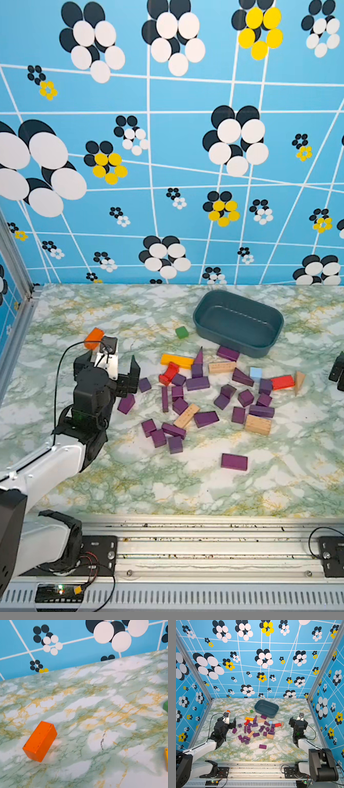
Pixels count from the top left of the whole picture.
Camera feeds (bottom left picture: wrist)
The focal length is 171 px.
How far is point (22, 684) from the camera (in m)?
0.481
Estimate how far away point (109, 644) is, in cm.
47.8
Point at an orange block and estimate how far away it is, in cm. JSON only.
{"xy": [40, 741], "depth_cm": 29.0}
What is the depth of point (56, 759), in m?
0.295
